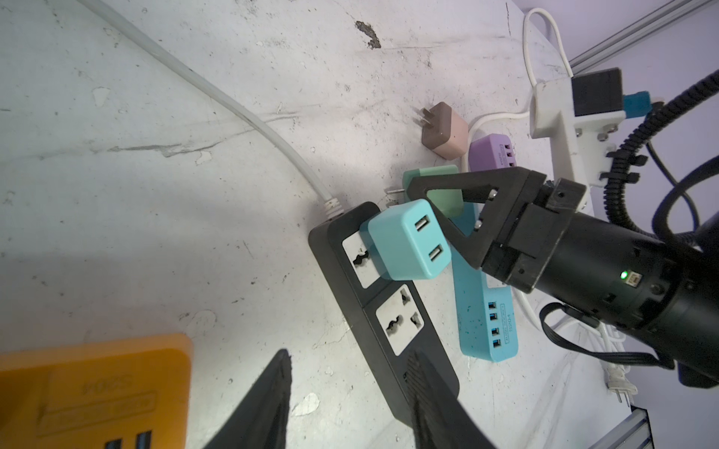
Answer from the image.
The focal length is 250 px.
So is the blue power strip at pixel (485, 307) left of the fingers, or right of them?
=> right
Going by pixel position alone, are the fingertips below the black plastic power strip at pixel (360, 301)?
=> yes
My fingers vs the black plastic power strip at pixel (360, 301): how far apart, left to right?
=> 0.6 cm to the right
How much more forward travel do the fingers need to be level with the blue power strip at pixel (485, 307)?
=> 11.2 cm
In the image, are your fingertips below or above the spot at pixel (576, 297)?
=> below
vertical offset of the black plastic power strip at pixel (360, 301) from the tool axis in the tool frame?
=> 3.0 cm down
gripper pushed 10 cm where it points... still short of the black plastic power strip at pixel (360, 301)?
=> no
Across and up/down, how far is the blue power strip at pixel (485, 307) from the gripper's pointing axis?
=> 12.3 cm to the right / 8.3 cm down
